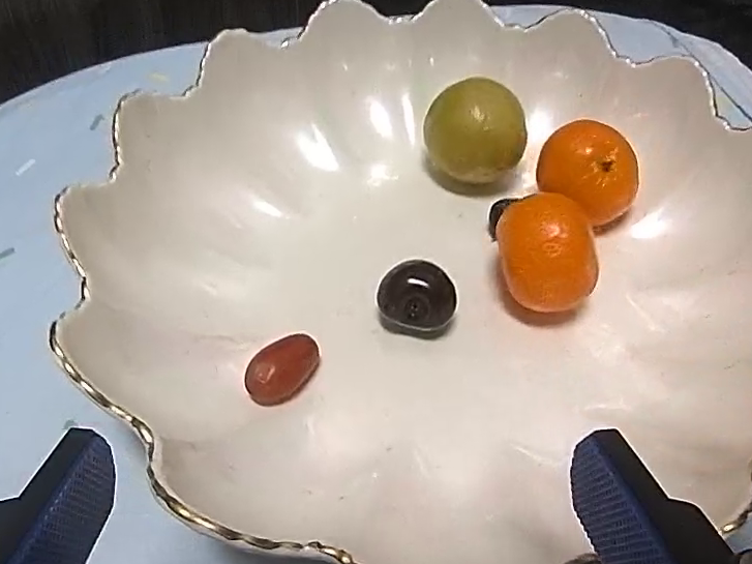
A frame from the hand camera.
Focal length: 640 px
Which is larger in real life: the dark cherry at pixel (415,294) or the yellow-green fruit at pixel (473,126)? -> the yellow-green fruit
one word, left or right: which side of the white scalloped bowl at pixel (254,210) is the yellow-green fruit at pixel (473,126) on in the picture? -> right
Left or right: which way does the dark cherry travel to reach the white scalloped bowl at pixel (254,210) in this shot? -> left
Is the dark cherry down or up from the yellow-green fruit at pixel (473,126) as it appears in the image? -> down
